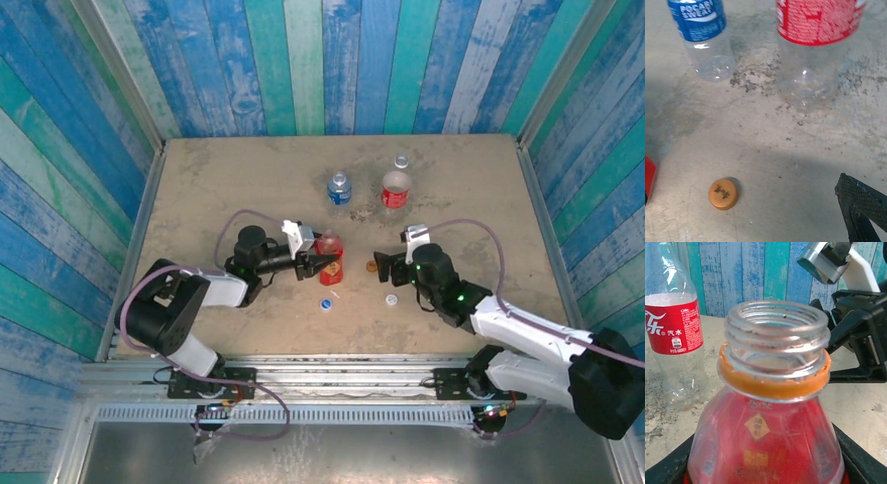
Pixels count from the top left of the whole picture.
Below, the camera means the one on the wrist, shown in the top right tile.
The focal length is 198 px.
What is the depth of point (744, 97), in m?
0.280
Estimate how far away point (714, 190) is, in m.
0.203
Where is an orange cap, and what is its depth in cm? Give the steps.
Location: (723, 194)
Edges: (712, 183), (734, 205)
Size in pixels = √((734 − 712)² + (205 − 183)²) = 31 px
Real size ≈ 3.1 cm
Distance from the camera = focal length × real size ÷ size in pixels = 198 × 3.1 ÷ 31 = 19.8 cm
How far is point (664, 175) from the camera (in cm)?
23.5
